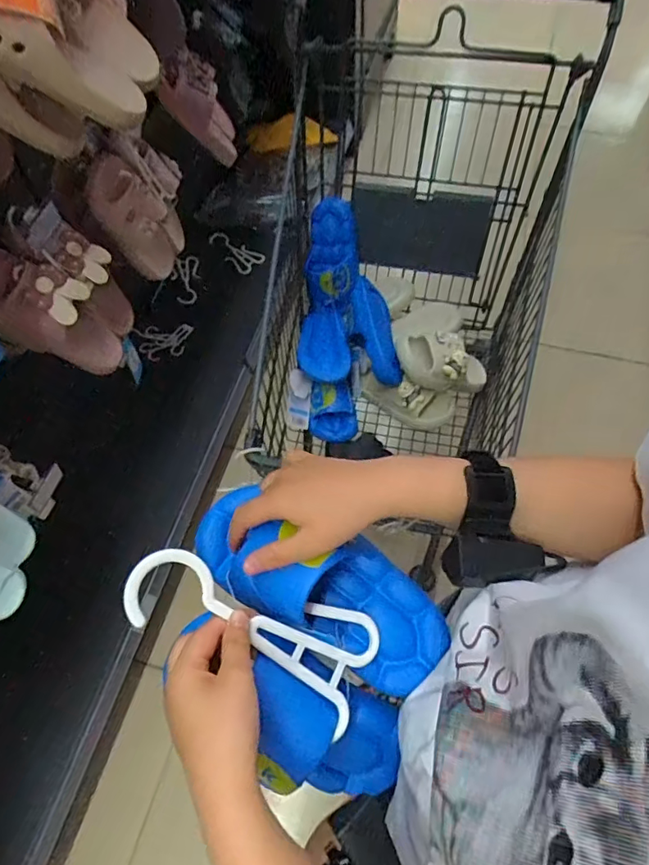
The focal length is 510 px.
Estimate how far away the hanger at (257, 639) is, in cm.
37.9
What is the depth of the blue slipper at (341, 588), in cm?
41.2
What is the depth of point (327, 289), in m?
0.950
